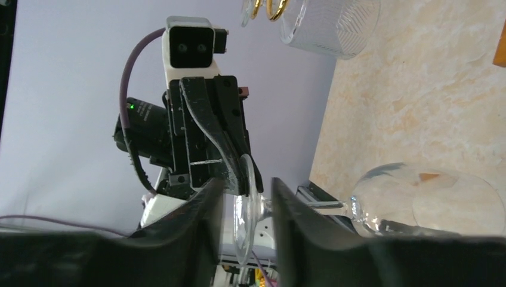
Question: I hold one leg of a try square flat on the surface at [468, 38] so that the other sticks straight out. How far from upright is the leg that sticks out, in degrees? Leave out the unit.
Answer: 0

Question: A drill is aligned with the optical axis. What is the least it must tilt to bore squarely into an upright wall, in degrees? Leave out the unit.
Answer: 11

